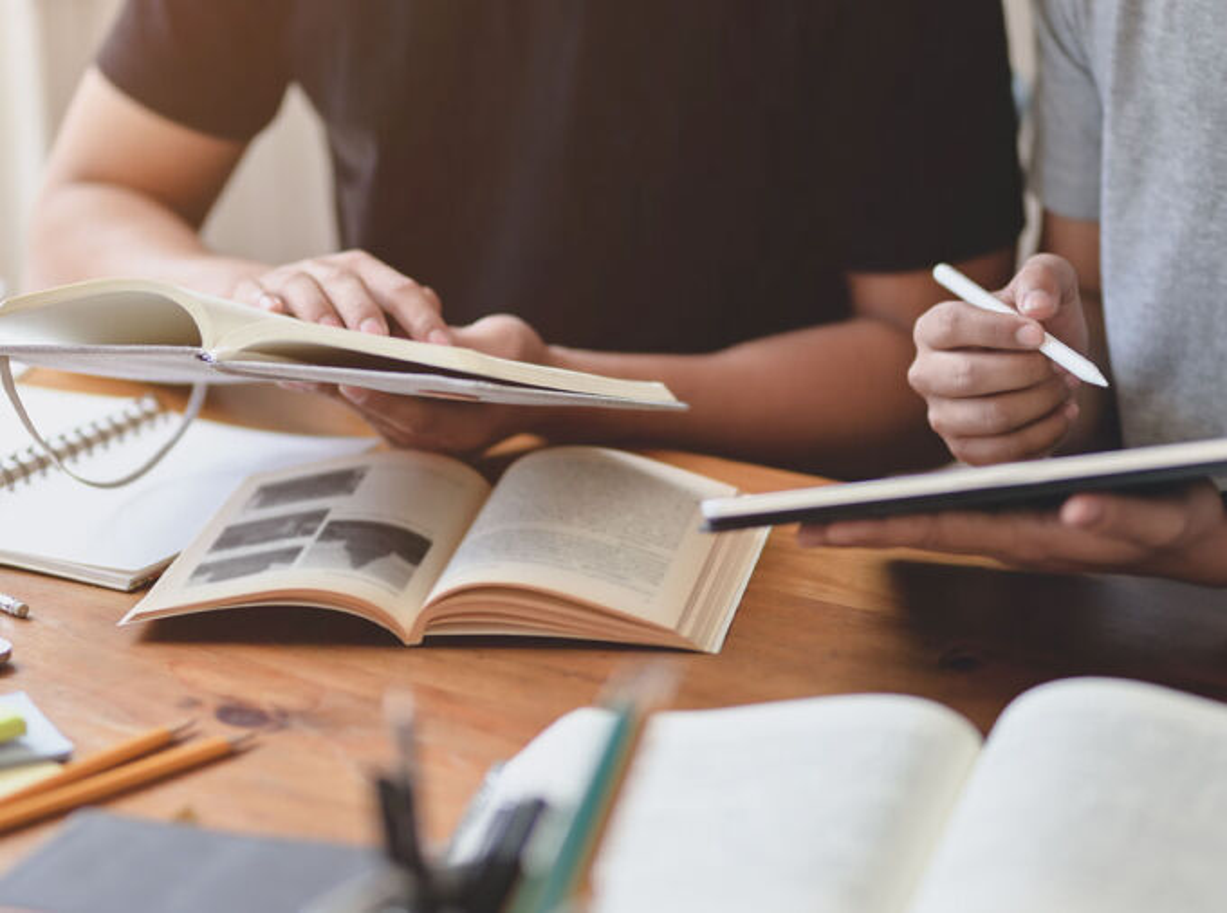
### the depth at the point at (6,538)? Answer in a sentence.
The point at (6,538) is at a depth of 101.2 cm.

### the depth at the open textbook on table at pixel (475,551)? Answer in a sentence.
The open textbook on table at pixel (475,551) is at a depth of 98.6 cm.

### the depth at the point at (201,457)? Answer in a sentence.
The point at (201,457) is at a depth of 113.9 cm.

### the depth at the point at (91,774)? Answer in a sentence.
The point at (91,774) is at a depth of 83.5 cm.

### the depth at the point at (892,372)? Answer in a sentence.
The point at (892,372) is at a depth of 129.6 cm.

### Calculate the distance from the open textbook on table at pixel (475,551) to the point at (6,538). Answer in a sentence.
The real-world distance between the open textbook on table at pixel (475,551) and the point at (6,538) is approximately 23.2 cm.

